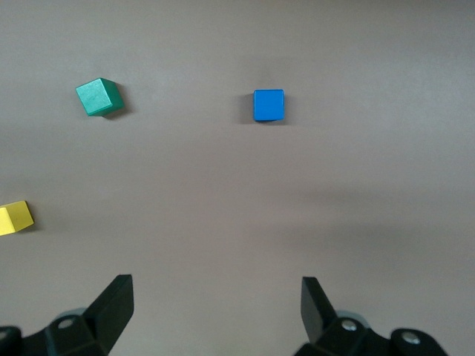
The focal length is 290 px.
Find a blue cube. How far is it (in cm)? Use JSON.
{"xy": [268, 104], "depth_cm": 48.0}
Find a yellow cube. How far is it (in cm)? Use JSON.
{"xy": [14, 219], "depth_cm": 52.9}
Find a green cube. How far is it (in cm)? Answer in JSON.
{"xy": [98, 98], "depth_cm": 47.6}
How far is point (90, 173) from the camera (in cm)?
55.3
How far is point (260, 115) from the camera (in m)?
0.483
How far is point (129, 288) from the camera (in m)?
0.145
